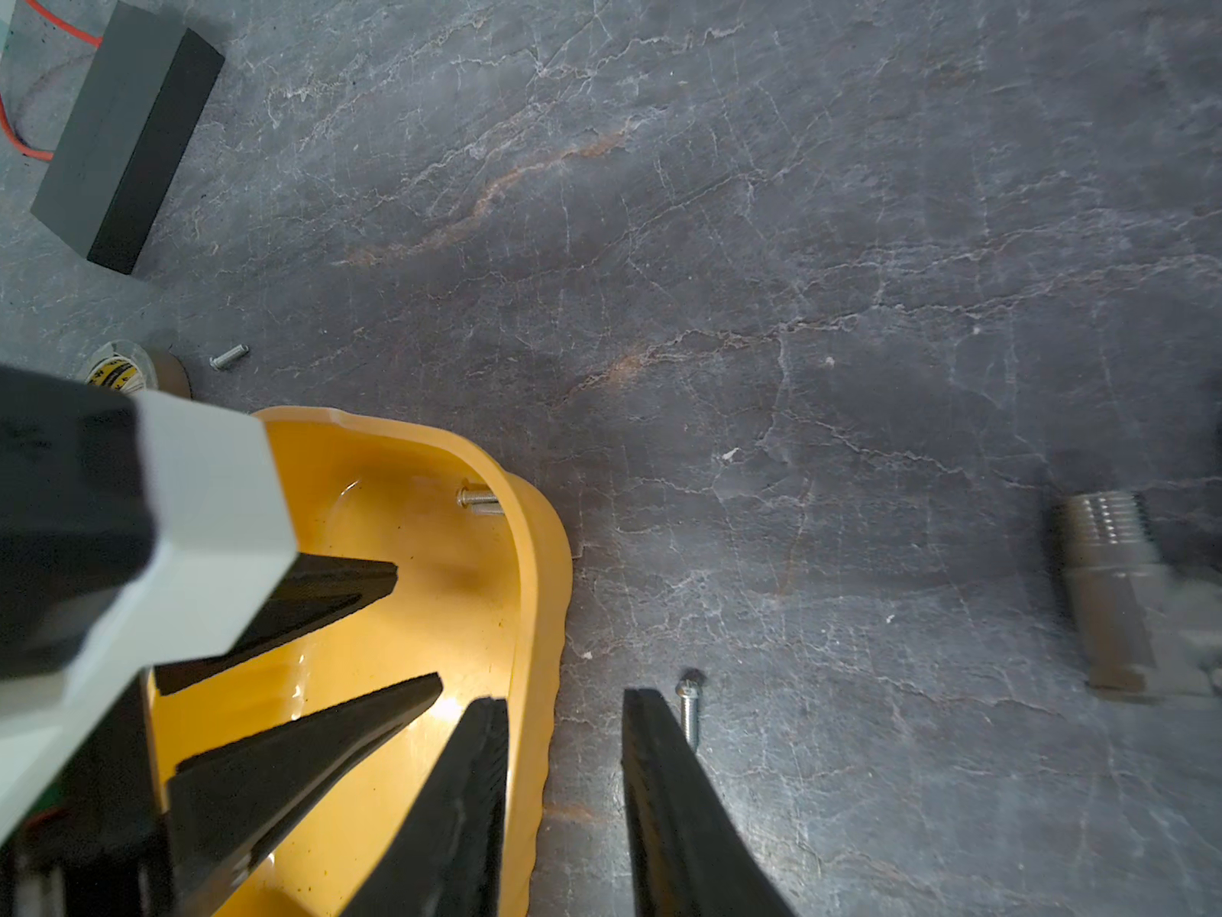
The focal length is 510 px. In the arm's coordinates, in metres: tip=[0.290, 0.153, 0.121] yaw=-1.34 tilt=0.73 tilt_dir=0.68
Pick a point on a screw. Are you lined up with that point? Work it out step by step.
Screw: pixel (690, 689)
Where the gripper would land, going straight down: (673, 640)
Error right in the picture ≈ 0.007 m
Error up in the picture ≈ -0.015 m
Picture right, in the arm's axes = (cos(yaw), sin(yaw)) = (cos(-1.34), sin(-1.34)) = (0.229, -0.973)
Picture up, in the arm's axes = (-sin(yaw), cos(yaw)) = (0.973, 0.229)
Move = error right × picture right + error up × picture up = 0.007 × (0.229, -0.973) + (-0.015) × (0.973, 0.229) = (-0.013, -0.010) m
Goal = tip + move = (0.290, 0.153) + (-0.013, -0.010) = (0.277, 0.143) m
Length of the move = √((-0.013)² + (-0.010)²) = 0.016 m
Lined up (within 0.02 m)? 0.016 < 0.02, so yes
